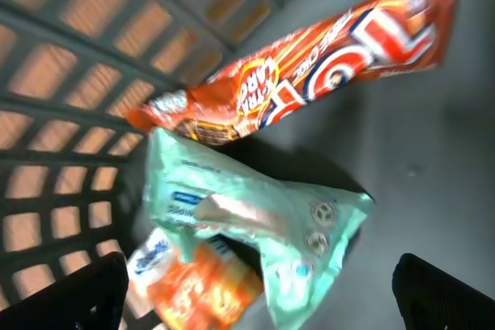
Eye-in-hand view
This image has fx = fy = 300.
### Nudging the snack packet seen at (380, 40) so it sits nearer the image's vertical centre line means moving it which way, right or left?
Left

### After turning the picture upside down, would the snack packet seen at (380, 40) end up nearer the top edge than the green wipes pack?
No

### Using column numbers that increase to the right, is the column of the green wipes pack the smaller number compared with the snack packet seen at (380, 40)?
Yes

